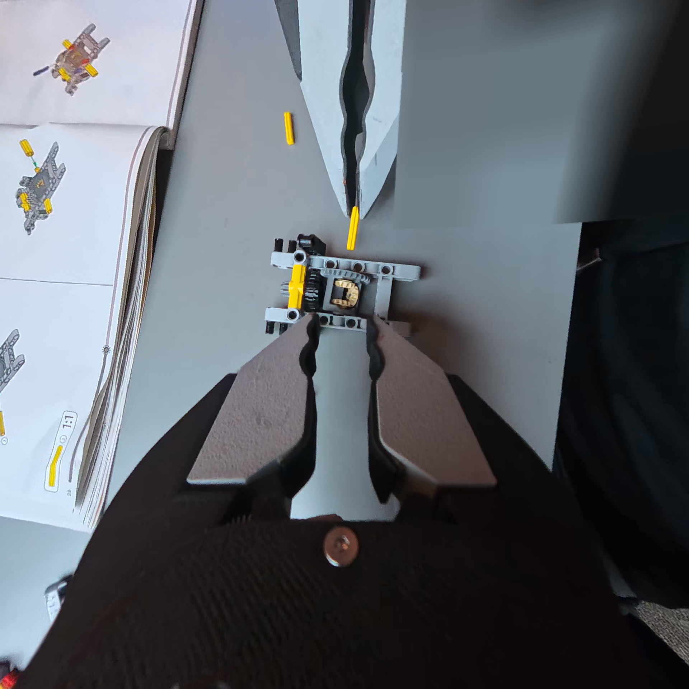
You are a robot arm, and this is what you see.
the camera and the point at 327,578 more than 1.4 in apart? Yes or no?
Yes.
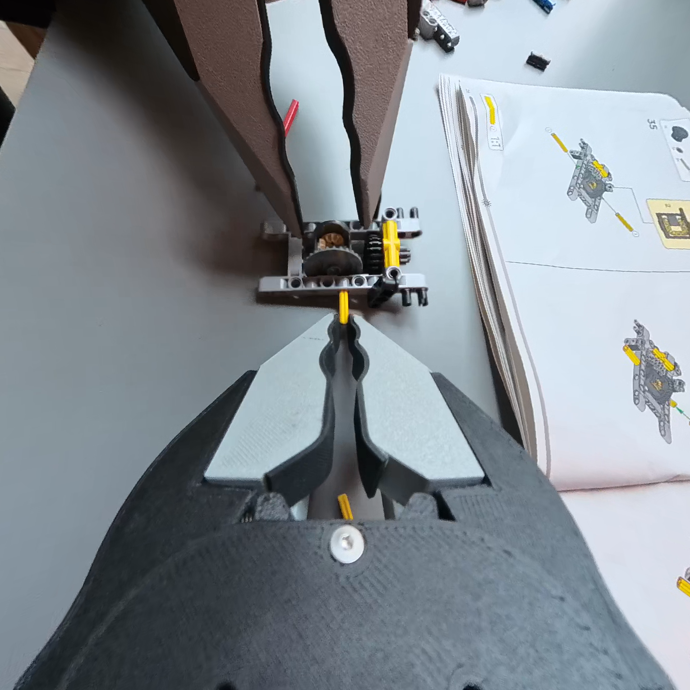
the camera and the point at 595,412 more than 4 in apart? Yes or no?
Yes.
